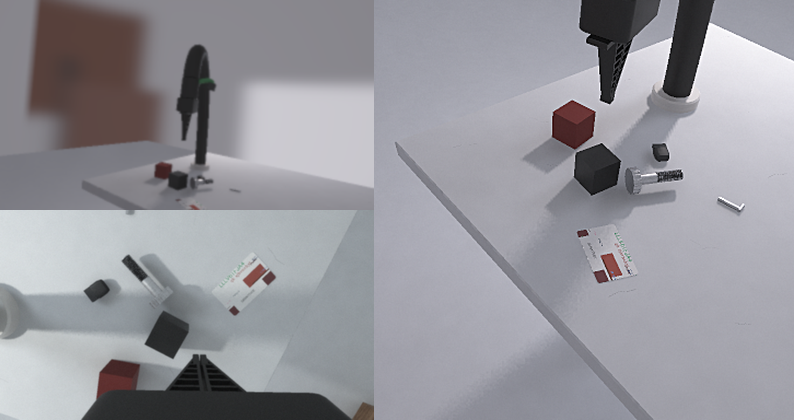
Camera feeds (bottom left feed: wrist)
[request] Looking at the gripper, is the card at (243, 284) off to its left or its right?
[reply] Right
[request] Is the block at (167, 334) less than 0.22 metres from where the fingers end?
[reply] Yes
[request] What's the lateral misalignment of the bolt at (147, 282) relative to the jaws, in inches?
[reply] Left: 2.6 inches
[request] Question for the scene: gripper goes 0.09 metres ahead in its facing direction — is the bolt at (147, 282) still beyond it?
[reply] Yes
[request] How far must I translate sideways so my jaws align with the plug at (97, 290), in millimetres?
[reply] Left: 145 millimetres
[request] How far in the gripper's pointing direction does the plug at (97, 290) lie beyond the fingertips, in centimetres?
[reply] Around 15.0 centimetres
